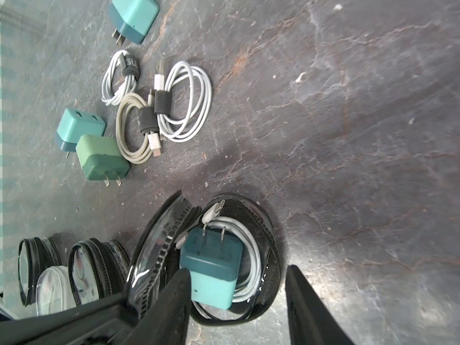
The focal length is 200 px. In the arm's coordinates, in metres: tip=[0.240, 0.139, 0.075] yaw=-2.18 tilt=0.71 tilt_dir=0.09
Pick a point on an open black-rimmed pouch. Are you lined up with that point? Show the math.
Open black-rimmed pouch: pixel (266, 244)
Where the gripper would land, going straight down: (275, 249)
Gap right in the picture ≈ -0.007 m
Gap up in the picture ≈ 0.003 m
Picture right, in the arm's axes = (cos(yaw), sin(yaw)) = (cos(-2.18), sin(-2.18)) = (-0.572, -0.820)
Picture up, in the arm's axes = (-sin(yaw), cos(yaw)) = (0.820, -0.572)
Move = gap right × picture right + gap up × picture up = -0.007 × (-0.572, -0.820) + 0.003 × (0.820, -0.572) = (0.006, 0.004) m
Goal = tip + move = (0.240, 0.139) + (0.006, 0.004) = (0.246, 0.143) m
Length of the move = √(0.006² + 0.004²) = 0.007 m
Lined up (within 0.02 m)? 0.007 < 0.02, so yes
